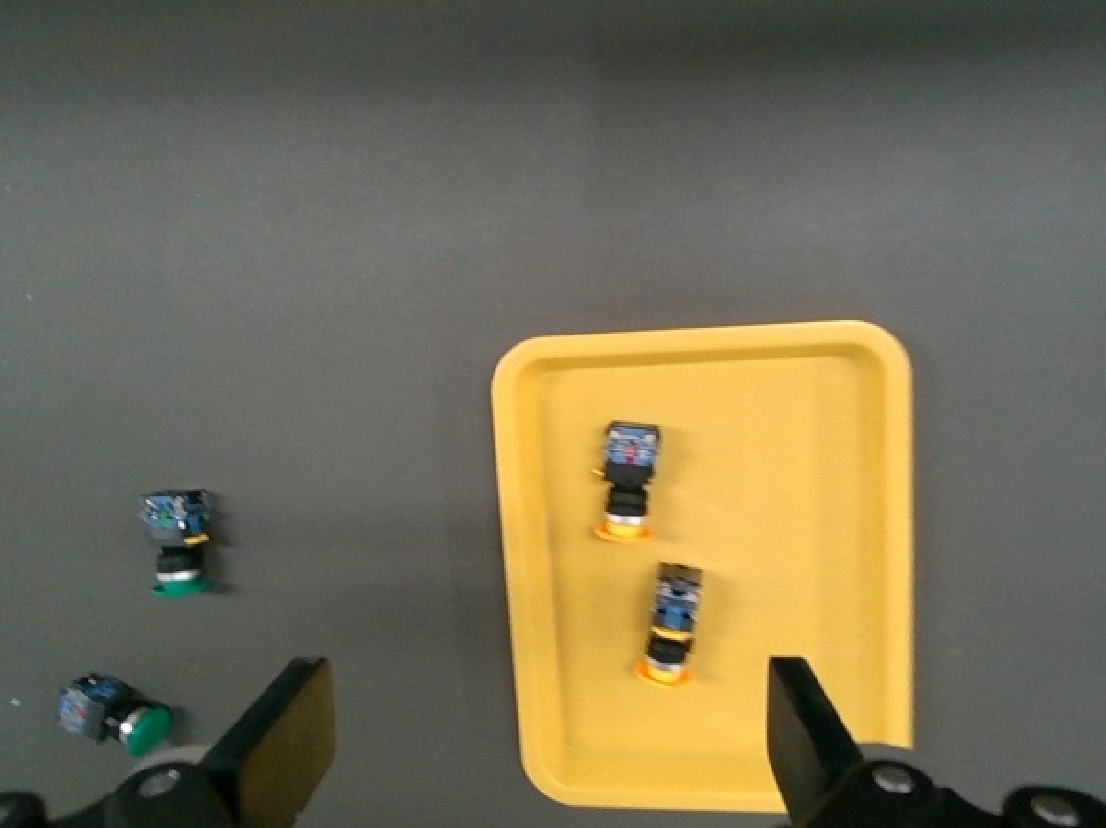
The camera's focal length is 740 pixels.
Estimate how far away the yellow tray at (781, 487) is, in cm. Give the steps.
True size ~ 33.6 cm
Edges: (698, 328), (721, 809)
Size in the image = sqrt((721 - 698)**2 + (809 - 328)**2) = 482 px
Distance from the camera = focal length * true size / size in the image = 740 * 33.6 / 482 = 51.6 cm
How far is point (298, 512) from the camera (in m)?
0.564
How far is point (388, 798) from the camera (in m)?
0.590
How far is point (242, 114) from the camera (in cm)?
52.5
